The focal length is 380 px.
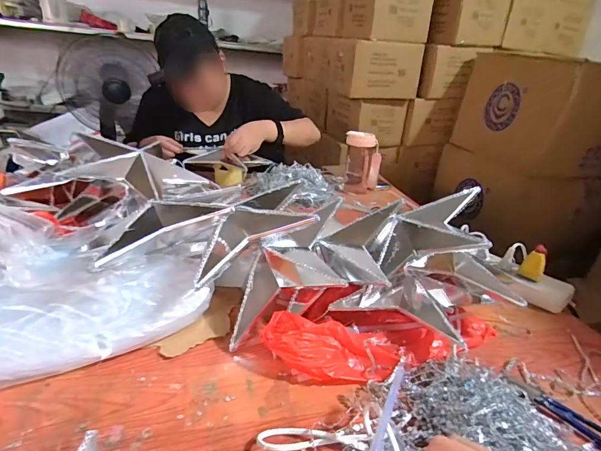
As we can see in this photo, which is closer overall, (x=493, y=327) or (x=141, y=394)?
(x=141, y=394)

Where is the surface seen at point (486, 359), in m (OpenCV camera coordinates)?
(0.251, 0.181, 0.500)

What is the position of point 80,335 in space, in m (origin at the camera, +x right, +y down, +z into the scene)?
(-0.245, 0.123, 0.424)

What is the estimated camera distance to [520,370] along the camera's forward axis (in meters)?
0.487

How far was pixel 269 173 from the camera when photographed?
45.53 inches

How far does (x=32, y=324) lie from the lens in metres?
0.415

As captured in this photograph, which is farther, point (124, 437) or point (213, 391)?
point (213, 391)

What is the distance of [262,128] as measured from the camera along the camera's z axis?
1191 millimetres

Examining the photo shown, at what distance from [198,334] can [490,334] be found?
42.4 centimetres

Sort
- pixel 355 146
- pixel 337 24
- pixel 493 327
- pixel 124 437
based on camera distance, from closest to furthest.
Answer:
pixel 124 437 → pixel 493 327 → pixel 355 146 → pixel 337 24

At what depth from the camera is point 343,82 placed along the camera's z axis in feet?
6.458

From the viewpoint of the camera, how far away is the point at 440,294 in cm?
62.6

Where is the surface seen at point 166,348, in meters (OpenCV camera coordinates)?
(-0.169, 0.155, 0.476)

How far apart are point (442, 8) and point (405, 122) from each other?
2.483ft

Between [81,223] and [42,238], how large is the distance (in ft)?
0.738

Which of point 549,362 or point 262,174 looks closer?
point 549,362

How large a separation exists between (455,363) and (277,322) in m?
0.230

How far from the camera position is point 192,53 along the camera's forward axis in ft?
3.902

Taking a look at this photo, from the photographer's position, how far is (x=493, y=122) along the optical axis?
81.40 inches

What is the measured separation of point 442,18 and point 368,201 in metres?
1.508

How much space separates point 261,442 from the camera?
0.351 m

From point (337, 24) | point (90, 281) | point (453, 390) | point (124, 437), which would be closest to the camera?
point (124, 437)

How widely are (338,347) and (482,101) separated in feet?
7.438
